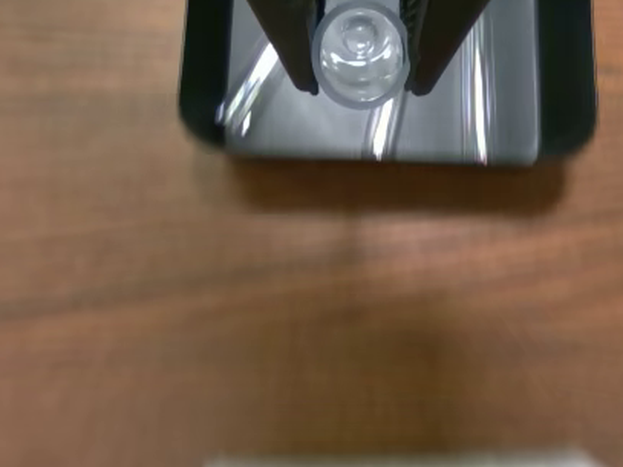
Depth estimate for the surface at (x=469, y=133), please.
25.0 centimeters.
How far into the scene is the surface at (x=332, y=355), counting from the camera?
25.2 centimeters.
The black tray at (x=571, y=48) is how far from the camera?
22.3 centimeters.
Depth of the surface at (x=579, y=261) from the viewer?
24.6 centimeters.
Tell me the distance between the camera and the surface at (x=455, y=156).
25.0 centimeters.
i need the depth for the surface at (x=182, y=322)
25.8 centimeters.
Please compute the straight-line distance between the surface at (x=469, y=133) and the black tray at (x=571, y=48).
6.2 centimeters.
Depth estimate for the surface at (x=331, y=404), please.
25.0 centimeters.
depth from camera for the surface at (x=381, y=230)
25.3 centimeters.
